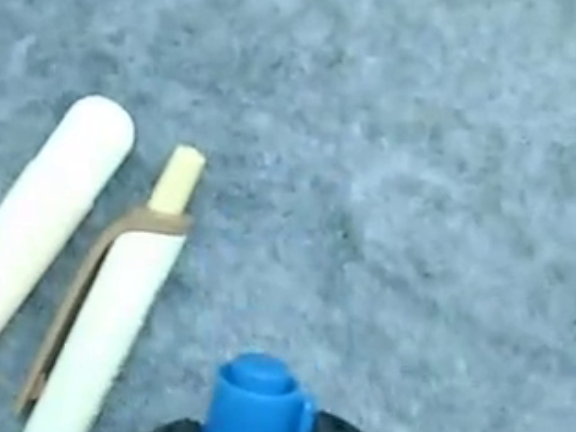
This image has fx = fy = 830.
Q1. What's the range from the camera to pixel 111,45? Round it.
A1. 14 cm

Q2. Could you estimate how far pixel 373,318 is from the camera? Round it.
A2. 15 cm

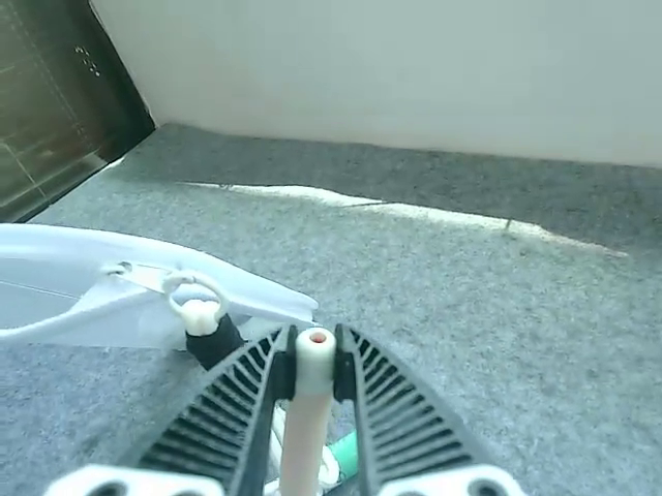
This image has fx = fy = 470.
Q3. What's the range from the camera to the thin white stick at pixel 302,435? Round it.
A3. 14 cm

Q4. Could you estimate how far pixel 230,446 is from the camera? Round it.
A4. 9 cm

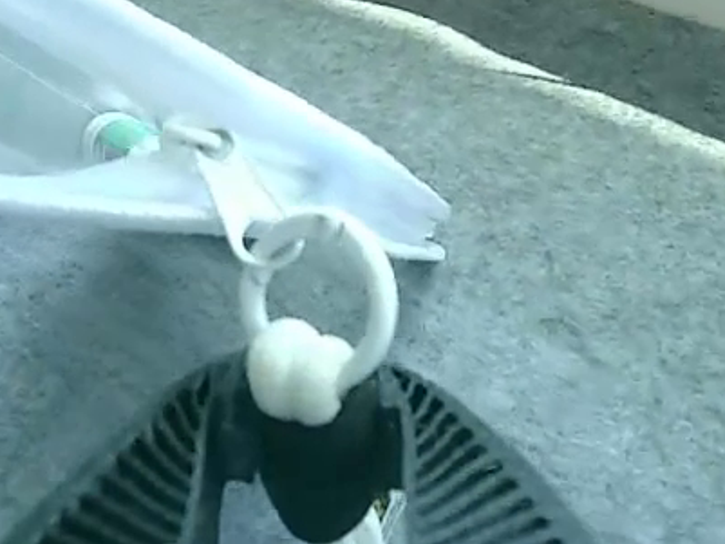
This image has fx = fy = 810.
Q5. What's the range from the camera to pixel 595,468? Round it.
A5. 24 cm

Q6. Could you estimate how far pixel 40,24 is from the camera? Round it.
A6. 16 cm

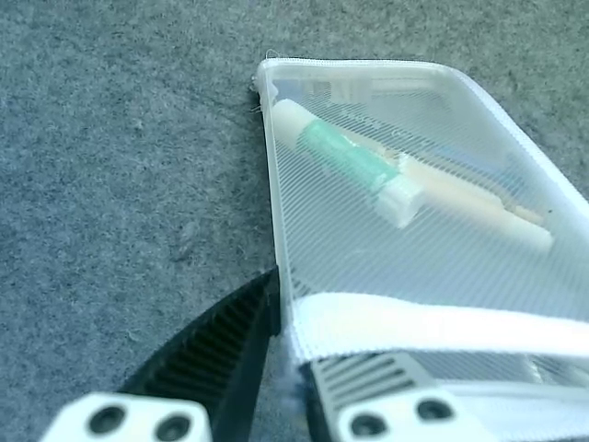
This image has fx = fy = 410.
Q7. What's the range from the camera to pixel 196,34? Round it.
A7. 27 cm

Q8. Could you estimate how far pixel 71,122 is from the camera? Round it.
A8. 26 cm

